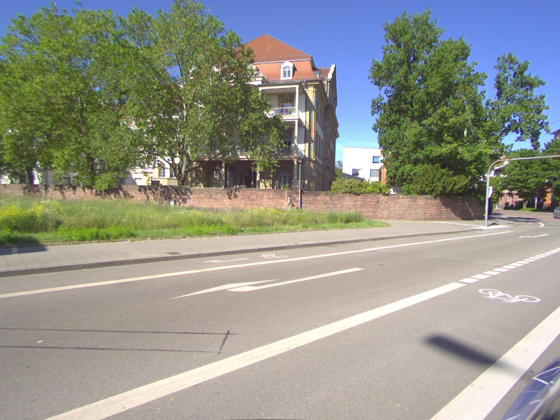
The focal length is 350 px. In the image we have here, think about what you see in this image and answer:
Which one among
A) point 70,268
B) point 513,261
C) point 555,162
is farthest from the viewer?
point 555,162

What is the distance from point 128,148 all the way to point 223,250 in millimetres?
21866

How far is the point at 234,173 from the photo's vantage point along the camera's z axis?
44.1 metres

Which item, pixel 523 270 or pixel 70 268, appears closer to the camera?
pixel 70 268

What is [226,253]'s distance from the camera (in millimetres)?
10438

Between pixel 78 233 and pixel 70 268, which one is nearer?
pixel 70 268

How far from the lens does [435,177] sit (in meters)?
32.4

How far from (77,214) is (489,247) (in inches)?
594

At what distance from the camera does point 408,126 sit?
33.3 m

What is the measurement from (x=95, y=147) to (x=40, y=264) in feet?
82.8

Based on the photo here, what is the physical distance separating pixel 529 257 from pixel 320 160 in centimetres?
3968

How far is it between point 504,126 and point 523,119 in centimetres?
174

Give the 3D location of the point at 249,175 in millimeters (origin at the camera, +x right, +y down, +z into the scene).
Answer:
(-4016, -4205, 44480)

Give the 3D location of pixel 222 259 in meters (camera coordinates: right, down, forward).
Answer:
(-1.57, 1.31, 9.47)

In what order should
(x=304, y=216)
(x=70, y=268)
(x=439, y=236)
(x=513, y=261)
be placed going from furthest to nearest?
(x=304, y=216) > (x=439, y=236) > (x=513, y=261) > (x=70, y=268)

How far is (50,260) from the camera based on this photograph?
7892 mm

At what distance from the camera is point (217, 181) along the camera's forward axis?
42.6 meters

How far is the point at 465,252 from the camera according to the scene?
11775 millimetres

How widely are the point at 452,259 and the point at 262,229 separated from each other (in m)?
7.79

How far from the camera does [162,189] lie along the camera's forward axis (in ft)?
107

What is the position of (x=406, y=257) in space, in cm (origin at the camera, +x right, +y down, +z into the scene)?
(372, 135, 1045)

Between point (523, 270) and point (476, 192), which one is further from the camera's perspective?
point (476, 192)

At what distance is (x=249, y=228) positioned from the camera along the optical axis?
614 inches
